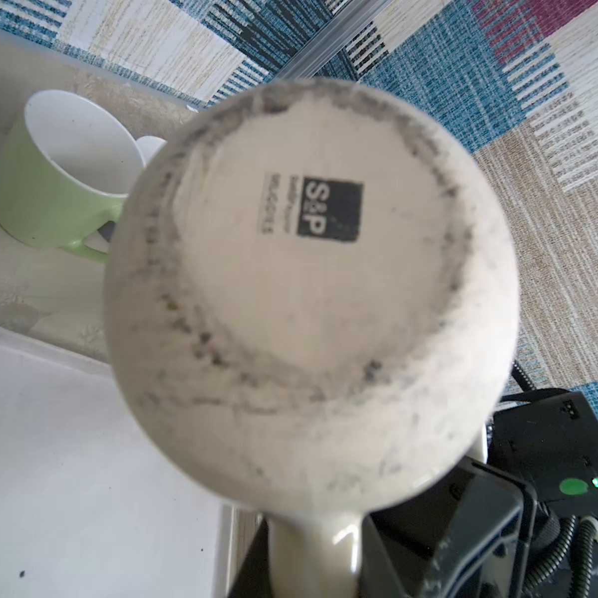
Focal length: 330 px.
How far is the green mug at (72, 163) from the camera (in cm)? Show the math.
True size ≈ 12.1 cm
Edge pixels: (33, 246), (100, 106)
Size in the image = √((100 - 33)² + (246 - 106)²) = 155 px
Distance from the camera = focal length · true size / size in the image = 330 · 12.1 / 155 = 25.8 cm
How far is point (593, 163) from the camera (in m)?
0.491
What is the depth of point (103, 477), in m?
0.261
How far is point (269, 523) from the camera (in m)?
0.068
